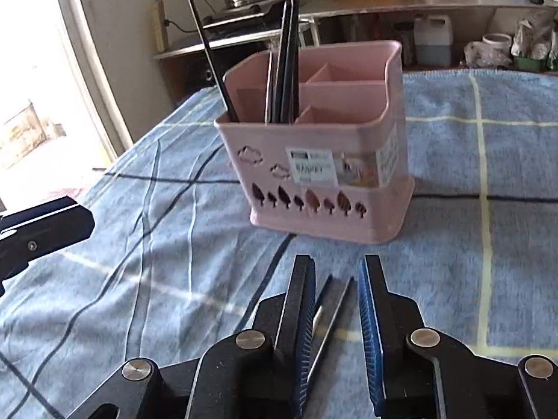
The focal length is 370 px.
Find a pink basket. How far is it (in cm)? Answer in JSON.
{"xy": [330, 173], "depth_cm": 27.8}
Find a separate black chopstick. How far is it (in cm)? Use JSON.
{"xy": [227, 100], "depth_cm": 30.8}
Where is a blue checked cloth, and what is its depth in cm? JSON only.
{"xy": [548, 233], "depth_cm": 26.2}
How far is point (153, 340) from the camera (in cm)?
24.4
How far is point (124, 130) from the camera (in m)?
1.36
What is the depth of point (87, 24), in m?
1.09
